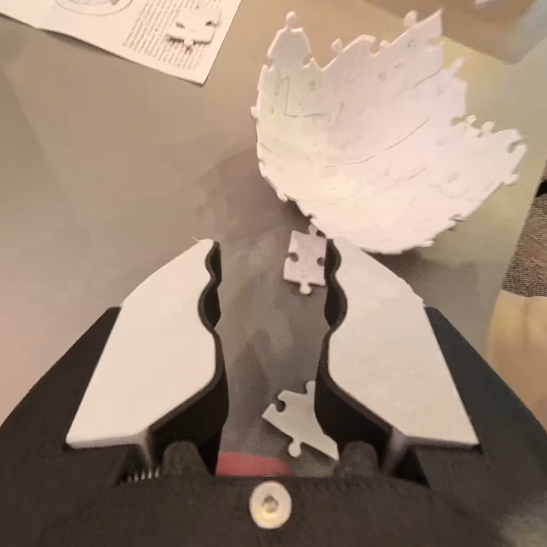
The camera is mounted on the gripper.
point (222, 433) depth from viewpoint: 16.1 centimeters
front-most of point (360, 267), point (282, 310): point (360, 267)
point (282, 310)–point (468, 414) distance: 12.1 centimeters
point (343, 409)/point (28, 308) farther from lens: point (28, 308)
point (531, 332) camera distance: 26.2 centimeters
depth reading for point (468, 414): 6.5 centimeters
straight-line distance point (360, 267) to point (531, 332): 23.5 centimeters
